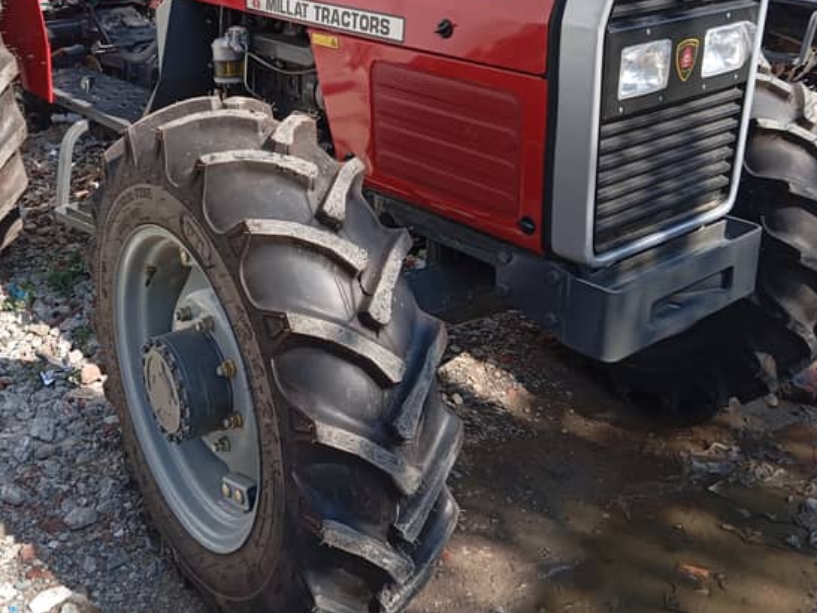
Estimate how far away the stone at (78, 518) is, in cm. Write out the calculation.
Endpoints: (64, 523), (96, 511)
Physical size ≈ 8.8 cm
Size in pixels = √((96 - 64)² + (523 - 511)²) = 34 px
Focal length ≈ 1010 px
Distance = focal length · physical size / size in pixels = 1010 · 8.8 / 34 = 261.4 cm
